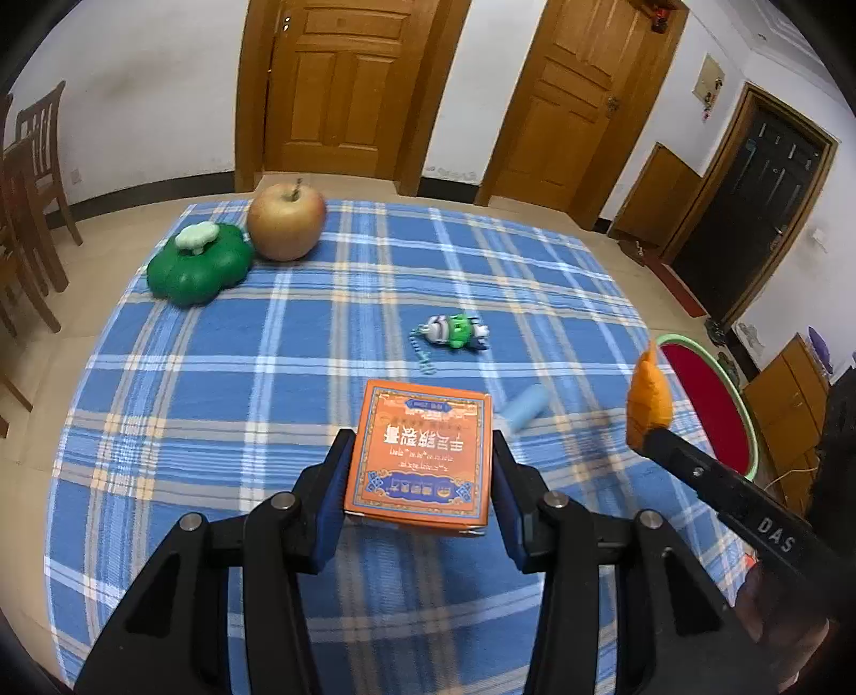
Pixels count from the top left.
please estimate depth for the green pumpkin-shaped toy near 209,256
[mm] Just the number.

207

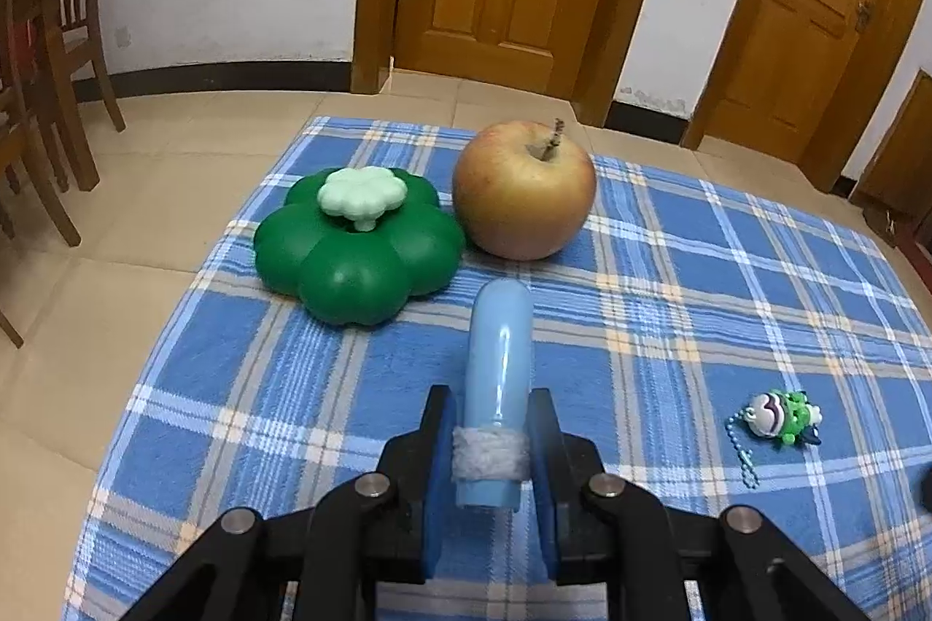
please estimate depth for the green flower-shaped container near 348,275
[mm] Just the number.

169

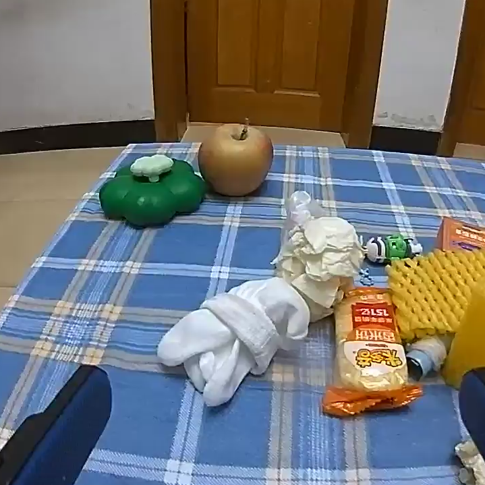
please estimate depth for the small toy near 156,189
[mm] Just the number.

340

